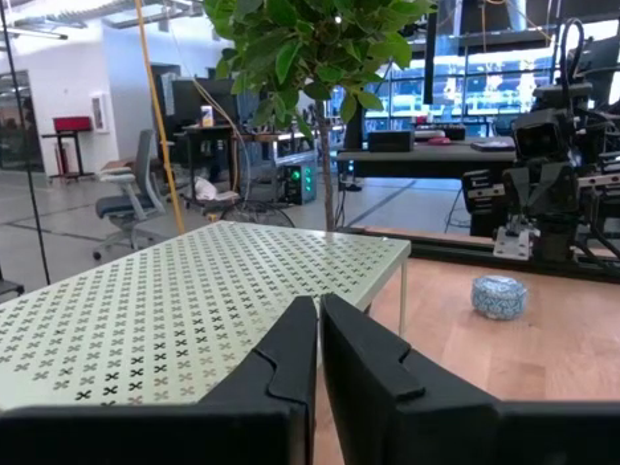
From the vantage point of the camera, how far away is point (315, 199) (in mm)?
4787

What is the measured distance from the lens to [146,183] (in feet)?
11.118

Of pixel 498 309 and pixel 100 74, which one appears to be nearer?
pixel 498 309

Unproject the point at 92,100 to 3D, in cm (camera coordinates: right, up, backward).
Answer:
(-291.1, 177.2, -548.2)

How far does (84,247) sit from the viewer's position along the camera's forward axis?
3729mm

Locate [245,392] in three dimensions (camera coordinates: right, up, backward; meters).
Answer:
(-0.009, -0.023, -0.060)

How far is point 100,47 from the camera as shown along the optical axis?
5.355 metres

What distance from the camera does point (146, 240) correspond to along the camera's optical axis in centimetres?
372.4

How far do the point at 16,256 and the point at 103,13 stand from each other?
3581 millimetres

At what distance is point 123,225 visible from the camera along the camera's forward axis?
3481 mm

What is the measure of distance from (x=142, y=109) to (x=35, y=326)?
6172mm

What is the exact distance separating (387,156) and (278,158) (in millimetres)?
3796

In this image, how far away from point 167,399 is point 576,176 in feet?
1.661

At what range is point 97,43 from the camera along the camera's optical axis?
17.546ft

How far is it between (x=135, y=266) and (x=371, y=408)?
0.318 meters

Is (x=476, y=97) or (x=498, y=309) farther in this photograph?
(x=476, y=97)

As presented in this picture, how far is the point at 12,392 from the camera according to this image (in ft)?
0.603

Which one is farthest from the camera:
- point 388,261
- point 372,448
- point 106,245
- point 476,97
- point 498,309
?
point 476,97

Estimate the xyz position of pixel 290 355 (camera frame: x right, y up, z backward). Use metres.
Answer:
(-0.003, -0.021, -0.072)

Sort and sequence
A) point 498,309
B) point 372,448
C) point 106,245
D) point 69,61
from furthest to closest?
point 69,61 → point 106,245 → point 498,309 → point 372,448

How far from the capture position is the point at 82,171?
5.691 meters

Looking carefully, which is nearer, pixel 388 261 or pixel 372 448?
pixel 372 448

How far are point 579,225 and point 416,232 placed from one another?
275mm
